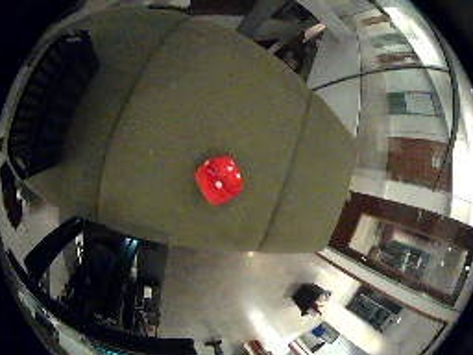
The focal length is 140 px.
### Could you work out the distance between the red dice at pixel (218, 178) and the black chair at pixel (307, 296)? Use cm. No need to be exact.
199

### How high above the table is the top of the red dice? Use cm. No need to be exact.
7

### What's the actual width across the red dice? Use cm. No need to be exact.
11

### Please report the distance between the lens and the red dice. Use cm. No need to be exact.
33

